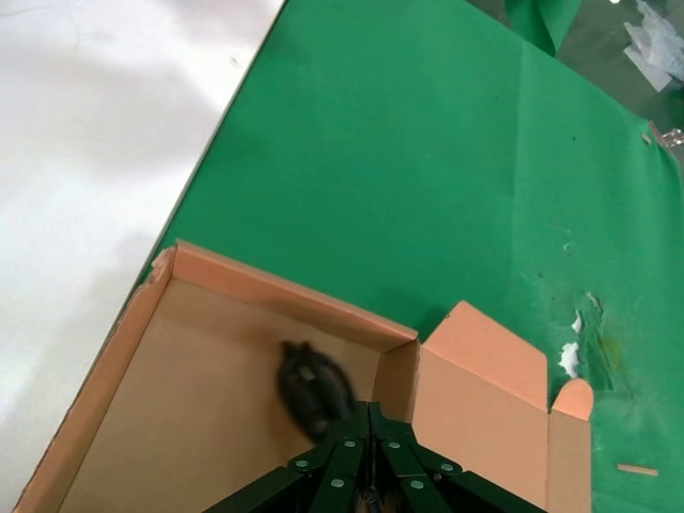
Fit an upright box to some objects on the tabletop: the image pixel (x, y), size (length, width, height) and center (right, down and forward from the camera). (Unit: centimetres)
1. brown cardboard strip: [220, 275], [16.9, 1.4, 4.4], [-3.4, 3.5, 29.6] cm

